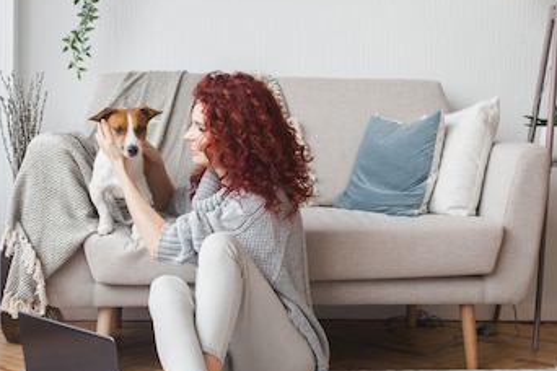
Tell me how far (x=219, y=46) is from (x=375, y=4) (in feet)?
2.02

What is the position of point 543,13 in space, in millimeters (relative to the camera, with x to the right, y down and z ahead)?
(1014, -660, 3453)

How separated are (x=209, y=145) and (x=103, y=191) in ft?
1.90

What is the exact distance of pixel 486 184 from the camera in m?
2.70

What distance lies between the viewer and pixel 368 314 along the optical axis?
3.40 metres

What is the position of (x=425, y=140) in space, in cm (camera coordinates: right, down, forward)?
(46, -14, 278)

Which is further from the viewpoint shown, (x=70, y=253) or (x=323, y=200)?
(x=323, y=200)

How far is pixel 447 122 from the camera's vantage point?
287cm

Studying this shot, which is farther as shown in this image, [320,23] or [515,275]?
[320,23]

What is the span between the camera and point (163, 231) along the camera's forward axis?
6.46 ft

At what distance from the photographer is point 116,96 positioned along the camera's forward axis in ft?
9.61

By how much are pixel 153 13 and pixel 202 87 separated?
1.41 m

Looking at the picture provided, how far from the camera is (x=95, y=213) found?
2.42 m

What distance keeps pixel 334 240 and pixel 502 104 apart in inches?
52.6

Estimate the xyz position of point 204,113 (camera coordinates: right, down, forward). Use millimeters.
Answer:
(-161, -158, 1901)

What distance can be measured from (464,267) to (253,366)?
0.79 metres

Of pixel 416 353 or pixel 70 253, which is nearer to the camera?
pixel 70 253

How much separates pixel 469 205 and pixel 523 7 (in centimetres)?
113

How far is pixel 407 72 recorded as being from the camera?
3.38 meters

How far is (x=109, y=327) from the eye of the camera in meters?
2.40

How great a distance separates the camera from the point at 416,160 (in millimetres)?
2746
